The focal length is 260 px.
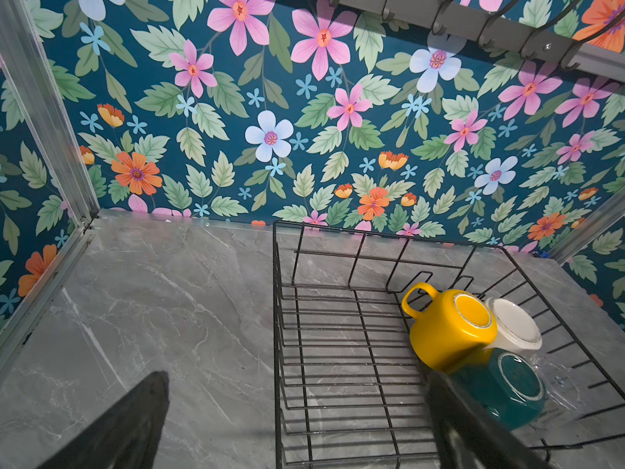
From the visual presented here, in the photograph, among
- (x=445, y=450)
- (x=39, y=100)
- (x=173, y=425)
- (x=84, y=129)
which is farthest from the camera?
(x=84, y=129)

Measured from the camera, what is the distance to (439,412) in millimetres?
87

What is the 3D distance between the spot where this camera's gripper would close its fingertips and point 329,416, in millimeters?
311

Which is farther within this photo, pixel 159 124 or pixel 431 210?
pixel 431 210

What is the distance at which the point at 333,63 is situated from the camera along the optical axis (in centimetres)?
42.4

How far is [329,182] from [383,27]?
255 millimetres

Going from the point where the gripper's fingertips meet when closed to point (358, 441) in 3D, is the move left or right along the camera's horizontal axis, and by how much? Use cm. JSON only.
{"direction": "right", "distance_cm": 6.5}

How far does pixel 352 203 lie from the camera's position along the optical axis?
60.3cm

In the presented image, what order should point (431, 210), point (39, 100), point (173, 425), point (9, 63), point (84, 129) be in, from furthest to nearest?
1. point (431, 210)
2. point (84, 129)
3. point (39, 100)
4. point (9, 63)
5. point (173, 425)

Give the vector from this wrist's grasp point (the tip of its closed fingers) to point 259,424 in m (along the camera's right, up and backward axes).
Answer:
(-0.060, -0.171, -0.229)

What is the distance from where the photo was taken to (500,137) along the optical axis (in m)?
0.549

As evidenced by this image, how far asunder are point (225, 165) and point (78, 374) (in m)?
0.371

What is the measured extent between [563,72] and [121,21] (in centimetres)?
70.8

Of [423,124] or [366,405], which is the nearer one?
[366,405]

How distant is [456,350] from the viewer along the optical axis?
0.364 m

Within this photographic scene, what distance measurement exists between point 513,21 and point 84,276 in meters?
0.730

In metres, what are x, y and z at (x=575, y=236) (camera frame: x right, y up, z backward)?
(0.707, -0.006, -0.749)

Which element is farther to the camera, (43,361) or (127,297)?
(127,297)

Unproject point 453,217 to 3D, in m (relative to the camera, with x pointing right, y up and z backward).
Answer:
(0.347, 0.039, -0.671)

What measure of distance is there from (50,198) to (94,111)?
0.170 meters

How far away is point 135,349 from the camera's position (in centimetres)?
34.5

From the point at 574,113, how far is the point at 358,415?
648mm

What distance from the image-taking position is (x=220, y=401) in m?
0.329

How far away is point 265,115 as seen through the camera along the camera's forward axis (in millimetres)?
458

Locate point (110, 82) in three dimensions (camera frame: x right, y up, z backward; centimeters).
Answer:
(-31.6, 22.3, -39.3)

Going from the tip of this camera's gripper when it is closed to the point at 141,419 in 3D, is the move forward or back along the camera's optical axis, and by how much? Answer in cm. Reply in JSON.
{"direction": "back", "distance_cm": 1.9}

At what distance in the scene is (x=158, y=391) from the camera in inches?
3.29
